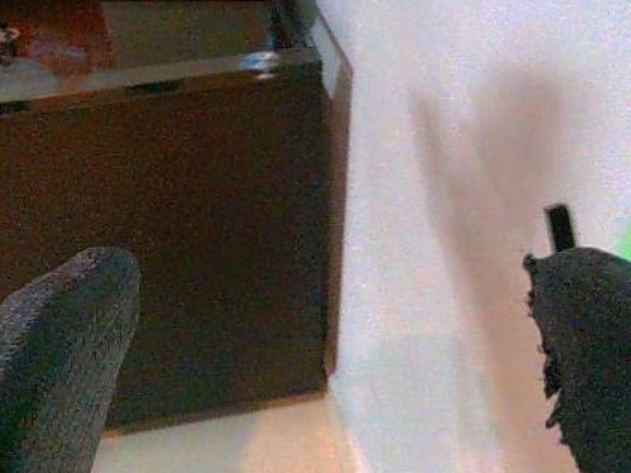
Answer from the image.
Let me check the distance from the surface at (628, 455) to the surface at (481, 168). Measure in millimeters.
224 mm
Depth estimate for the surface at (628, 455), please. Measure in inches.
Approximately 3.1 in.
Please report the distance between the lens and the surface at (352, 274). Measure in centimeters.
Estimated at 65.1 cm.
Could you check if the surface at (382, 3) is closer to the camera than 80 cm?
yes
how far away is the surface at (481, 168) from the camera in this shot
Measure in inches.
Looks like 11.5 in.
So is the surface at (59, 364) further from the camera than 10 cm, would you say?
no
